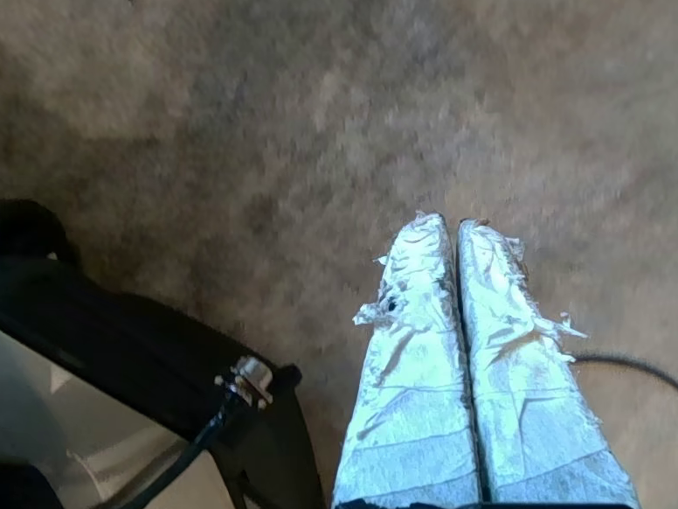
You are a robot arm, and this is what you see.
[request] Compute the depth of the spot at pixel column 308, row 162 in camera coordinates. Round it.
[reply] About 52 centimetres from the camera.
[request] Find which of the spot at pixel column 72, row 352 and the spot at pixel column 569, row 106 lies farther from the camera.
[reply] The spot at pixel column 569, row 106 is deeper.
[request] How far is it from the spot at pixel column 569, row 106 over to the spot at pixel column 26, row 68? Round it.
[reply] Around 47 centimetres, point to point.
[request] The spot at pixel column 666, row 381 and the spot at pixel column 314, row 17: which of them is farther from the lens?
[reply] Probably the spot at pixel column 666, row 381.
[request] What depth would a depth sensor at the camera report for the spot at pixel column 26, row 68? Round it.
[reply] About 51 centimetres from the camera.
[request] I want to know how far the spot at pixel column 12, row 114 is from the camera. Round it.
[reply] I'd say 53 centimetres.
